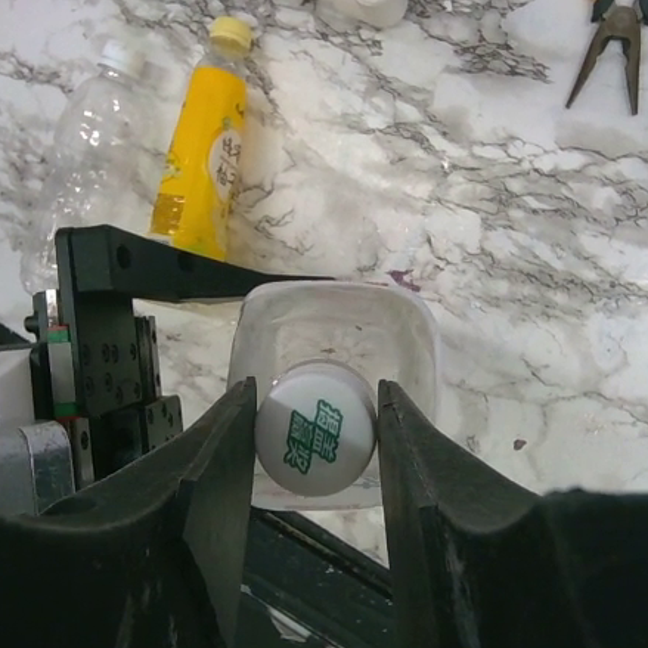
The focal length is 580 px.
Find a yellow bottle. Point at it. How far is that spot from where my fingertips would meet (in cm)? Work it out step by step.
Where the fingertips would meet: at (321, 396), depth ≈ 14.9 cm
Yellow bottle: at (200, 179), depth ≈ 40.3 cm
Forward = object depth - fingertip depth = 40.3 - 14.9 = 25.4 cm
Right of the fingertips ≈ -9.5 cm
Down from the fingertips ≈ -11.8 cm
Distance = √(forward² + right² + down²) = √(25.4² + (-9.5)² + (-11.8)²) = 29.6 cm
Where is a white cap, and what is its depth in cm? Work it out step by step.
Location: (315, 425)
Edges: (315, 360), (315, 495)
Apparent span = 495 - 360 = 135 px
Physical span ≈ 3.1 cm
Distance = focal length × physical span / apparent span = 580 × 3.1 / 135 = 13.3 cm
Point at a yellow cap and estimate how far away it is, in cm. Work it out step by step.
Location: (229, 28)
Edges: (211, 23), (251, 39)
Apparent span = √((251 - 211)² + (39 - 23)²) = 43 px
Physical span ≈ 3.1 cm
Distance = focal length × physical span / apparent span = 580 × 3.1 / 43 = 41.8 cm
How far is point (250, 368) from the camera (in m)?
0.197
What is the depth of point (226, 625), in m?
0.100
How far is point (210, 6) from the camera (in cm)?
46.4
